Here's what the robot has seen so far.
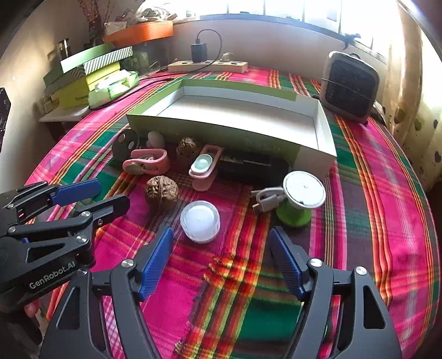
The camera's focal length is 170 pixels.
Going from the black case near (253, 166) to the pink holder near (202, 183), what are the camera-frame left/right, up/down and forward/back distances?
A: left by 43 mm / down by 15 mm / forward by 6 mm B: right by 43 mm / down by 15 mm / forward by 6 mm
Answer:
A: left by 43 mm / down by 15 mm / forward by 6 mm
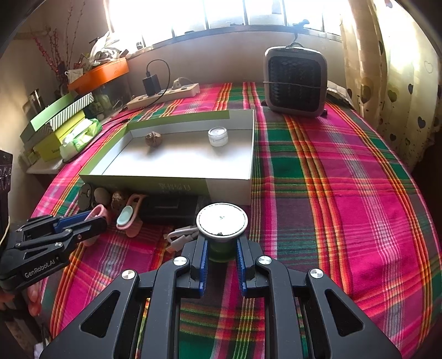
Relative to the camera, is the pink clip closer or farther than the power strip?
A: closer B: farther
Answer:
A: closer
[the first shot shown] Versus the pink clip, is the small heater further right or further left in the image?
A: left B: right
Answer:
B: right
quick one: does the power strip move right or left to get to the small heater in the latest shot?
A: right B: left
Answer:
A: right
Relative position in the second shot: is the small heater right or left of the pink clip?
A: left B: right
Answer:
B: right
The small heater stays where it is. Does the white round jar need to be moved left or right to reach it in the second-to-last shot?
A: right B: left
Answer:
A: right
